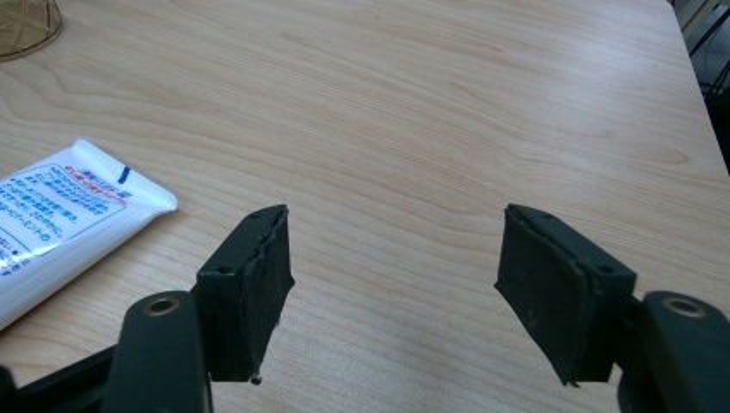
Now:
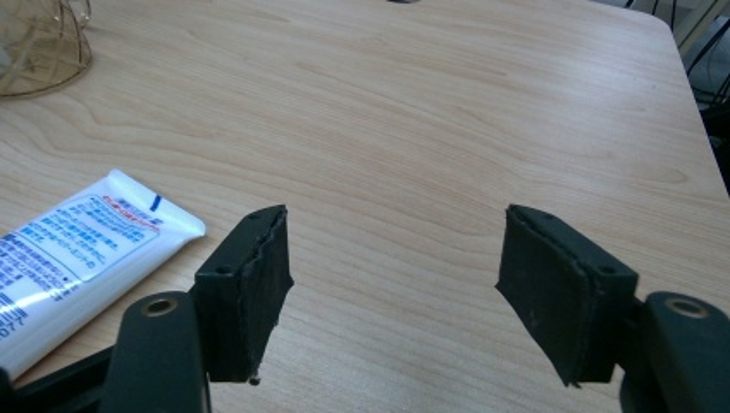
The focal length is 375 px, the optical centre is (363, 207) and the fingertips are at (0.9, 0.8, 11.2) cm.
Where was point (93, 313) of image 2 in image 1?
[50, 290]
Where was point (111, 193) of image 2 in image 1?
[75, 164]
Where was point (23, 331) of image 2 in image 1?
out of view
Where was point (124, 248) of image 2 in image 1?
[85, 221]
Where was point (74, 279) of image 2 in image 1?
[25, 252]
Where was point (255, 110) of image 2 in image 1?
[237, 82]
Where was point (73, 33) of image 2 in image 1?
out of view
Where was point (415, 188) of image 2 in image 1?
[404, 164]
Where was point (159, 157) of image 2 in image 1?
[131, 128]
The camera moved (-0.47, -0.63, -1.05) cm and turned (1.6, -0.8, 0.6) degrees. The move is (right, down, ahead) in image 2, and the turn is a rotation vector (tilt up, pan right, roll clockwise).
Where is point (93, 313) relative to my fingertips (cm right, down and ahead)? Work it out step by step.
Same point in image 1: (50, 290)
Lens distortion: small
Corrected for the turn = (50, 290) rotated by (-1.6, 0.8, -0.6) degrees = (58, 303)
Shift in x = 58 - 93 = -35 px
Pixels from centre = 58 - 363 = -305 px
Depth = (focal length * move right - pixels from centre * move ahead) / shift = (375 * (-0.47) - (-305) * (-1.05)) / (-35) = (-176.25 - 320.25) / (-35) = -496.5 / (-35) = 14.2 cm
Right of the camera = (x - centre x) * depth / focal length = (93 - 363) * 14.2 / 375 = -10.2 cm
Down from the camera = (y - centre y) * depth / focal length = (313 - 207) * 14.2 / 375 = 4.0 cm
Offset = (right, down, depth) - fingertips = (-10.2, 4.0, 14.2) - (0.9, 0.8, 11.2) = (-11.1, 3.2, 3.0) cm
Would the fingertips close on that exact spot? no
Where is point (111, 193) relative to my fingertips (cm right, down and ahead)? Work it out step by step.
Same point in image 1: (75, 164)
Lens distortion: small
Corrected for the turn = (75, 164) rotated by (-1.6, 0.8, -0.6) degrees = (84, 178)
Shift in x = 84 - 111 = -27 px
Pixels from centre = 84 - 363 = -279 px
Depth = (focal length * move right - pixels from centre * move ahead) / shift = (375 * (-0.47) - (-279) * (-1.05)) / (-27) = (-176.25 - 292.95) / (-27) = -469.2 / (-27) = 17.4 cm
Right of the camera = (x - centre x) * depth / focal length = (111 - 363) * 17.4 / 375 = -11.7 cm
Down from the camera = (y - centre y) * depth / focal length = (193 - 207) * 17.4 / 375 = -0.6 cm
Offset = (right, down, depth) - fingertips = (-11.7, -0.6, 17.4) - (0.9, 0.8, 11.2) = (-12.6, -1.4, 6.2) cm
Would the fingertips close on that exact spot? no
